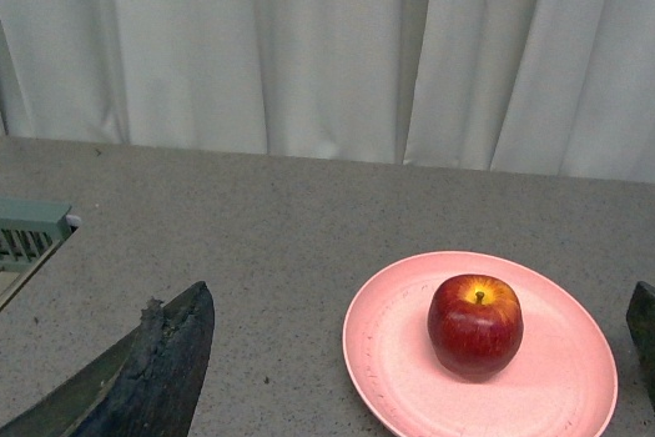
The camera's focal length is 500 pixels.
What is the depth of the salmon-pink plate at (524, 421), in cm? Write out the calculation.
Actual size ≈ 22.1 cm
Edge pixels: (345, 318), (613, 407)
Apparent size = √((613 − 345)² + (407 − 318)²) = 282 px
Depth = focal length × actual size ÷ apparent size = 500 × 22.1 ÷ 282 = 39.2 cm
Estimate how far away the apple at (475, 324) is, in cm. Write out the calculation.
Actual size ≈ 8.4 cm
Edge pixels: (475, 274), (475, 378)
Apparent size = 378 − 274 = 104 px
Depth = focal length × actual size ÷ apparent size = 500 × 8.4 ÷ 104 = 40.4 cm
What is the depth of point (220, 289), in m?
0.50
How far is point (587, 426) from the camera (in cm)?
37.1
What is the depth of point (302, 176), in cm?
69.1
